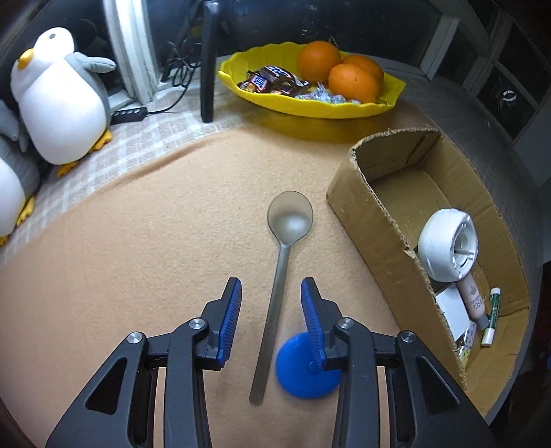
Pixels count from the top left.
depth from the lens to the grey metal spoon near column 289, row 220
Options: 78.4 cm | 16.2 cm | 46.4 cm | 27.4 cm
16.2 cm
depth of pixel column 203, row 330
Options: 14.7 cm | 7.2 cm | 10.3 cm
7.2 cm
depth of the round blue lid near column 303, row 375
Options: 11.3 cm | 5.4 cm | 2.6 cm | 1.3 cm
11.3 cm
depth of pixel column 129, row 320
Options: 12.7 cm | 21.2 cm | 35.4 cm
12.7 cm
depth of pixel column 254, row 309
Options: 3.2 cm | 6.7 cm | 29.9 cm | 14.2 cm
14.2 cm
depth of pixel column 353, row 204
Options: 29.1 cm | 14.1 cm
14.1 cm
